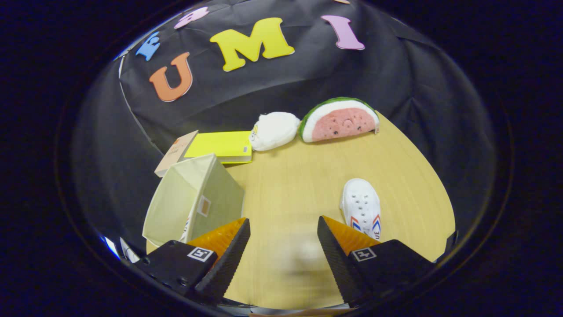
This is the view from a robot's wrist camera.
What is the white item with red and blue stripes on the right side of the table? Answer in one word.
Shoe

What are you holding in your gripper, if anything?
I am not holding anything; my gripper is open and empty.

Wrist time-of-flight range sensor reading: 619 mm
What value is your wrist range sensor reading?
My wrist range sensor reads 619 mm.

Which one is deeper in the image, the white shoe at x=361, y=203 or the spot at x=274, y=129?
the spot at x=274, y=129

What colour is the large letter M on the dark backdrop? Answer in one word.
Yellow

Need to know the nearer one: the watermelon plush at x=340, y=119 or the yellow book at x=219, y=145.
the watermelon plush

